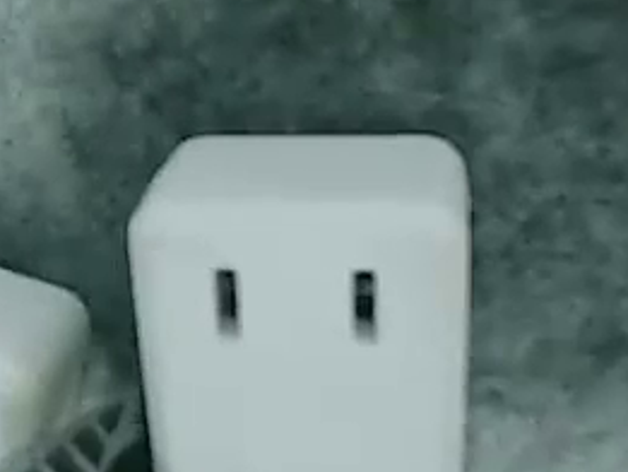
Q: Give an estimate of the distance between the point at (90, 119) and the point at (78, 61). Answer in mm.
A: Best guess: 7 mm.
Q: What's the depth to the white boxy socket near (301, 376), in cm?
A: Approximately 11.0 cm.
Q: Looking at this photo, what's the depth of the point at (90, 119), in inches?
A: It's 4.8 in away.
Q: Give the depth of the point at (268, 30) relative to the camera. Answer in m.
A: It's about 0.117 m away.
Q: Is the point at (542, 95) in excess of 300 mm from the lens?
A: nope
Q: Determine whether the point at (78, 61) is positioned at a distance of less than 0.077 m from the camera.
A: nope
